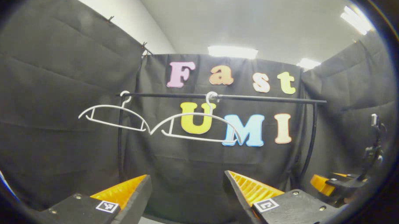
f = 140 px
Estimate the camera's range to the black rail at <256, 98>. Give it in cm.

Close to 50.7 cm.

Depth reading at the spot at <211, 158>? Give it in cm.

Around 116.0 cm.

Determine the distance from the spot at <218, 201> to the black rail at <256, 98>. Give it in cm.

Around 113.3 cm, point to point.

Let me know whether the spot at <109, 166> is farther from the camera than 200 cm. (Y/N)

N

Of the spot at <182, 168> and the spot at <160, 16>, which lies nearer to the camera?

Looks like the spot at <182, 168>.

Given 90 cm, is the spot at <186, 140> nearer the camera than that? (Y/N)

N

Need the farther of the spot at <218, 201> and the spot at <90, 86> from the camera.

The spot at <218, 201>, I'd say.

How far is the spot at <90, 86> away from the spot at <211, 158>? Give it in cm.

I'd say 124.4 cm.

